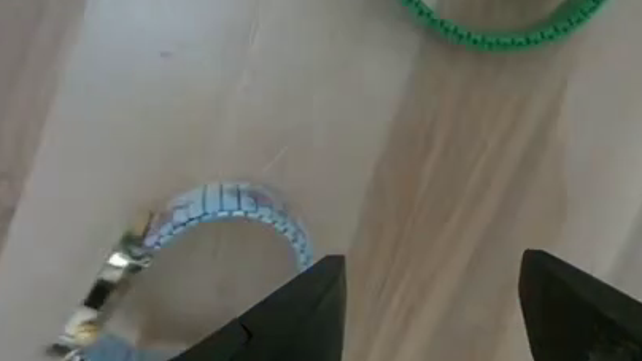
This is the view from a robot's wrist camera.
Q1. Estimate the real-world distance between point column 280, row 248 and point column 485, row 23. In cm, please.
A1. 9.3

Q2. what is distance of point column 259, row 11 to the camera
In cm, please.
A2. 14.9

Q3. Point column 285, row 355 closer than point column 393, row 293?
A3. yep

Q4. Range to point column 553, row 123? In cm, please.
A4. 15.6

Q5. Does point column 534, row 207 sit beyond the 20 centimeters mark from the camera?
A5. nope

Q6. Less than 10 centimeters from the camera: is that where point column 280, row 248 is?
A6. nope

